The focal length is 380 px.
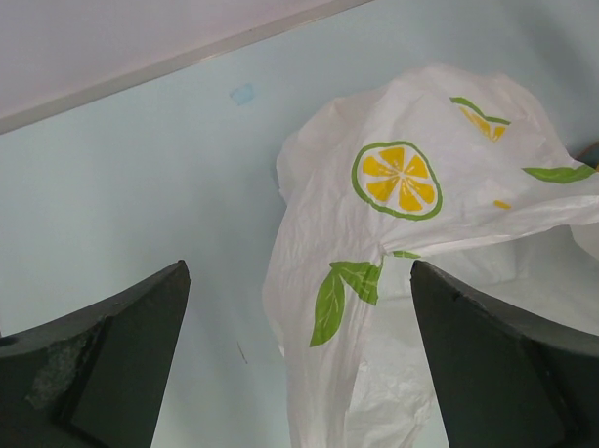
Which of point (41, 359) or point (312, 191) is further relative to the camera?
point (312, 191)

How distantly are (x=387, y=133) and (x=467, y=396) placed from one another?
200mm

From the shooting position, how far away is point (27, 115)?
0.519 meters

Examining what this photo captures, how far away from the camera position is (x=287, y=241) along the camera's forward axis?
0.242 metres

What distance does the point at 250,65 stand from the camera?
21.15 inches

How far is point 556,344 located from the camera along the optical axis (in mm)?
71

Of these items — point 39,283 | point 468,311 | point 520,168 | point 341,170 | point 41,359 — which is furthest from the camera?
point 39,283

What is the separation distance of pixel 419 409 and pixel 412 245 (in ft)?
0.541

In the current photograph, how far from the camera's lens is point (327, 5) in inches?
22.33

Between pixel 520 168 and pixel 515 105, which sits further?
pixel 515 105

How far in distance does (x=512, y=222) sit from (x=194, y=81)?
455 millimetres

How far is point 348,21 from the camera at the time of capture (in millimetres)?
558

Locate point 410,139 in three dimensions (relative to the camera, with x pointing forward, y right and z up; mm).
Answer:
(266, 78, 60)

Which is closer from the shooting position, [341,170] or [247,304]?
[341,170]

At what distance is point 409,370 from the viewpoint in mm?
326

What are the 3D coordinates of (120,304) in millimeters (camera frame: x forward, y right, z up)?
(100, -47, -21)

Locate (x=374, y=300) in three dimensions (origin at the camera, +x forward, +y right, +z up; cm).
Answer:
(19.4, 3.8, -3.9)

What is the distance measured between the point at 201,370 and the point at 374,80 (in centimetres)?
43.3

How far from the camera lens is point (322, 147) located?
1.126 ft

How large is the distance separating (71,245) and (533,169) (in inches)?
19.73

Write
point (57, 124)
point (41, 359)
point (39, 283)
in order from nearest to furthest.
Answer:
point (41, 359), point (39, 283), point (57, 124)

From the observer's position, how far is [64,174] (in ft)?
1.617

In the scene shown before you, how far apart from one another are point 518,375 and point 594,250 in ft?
1.249
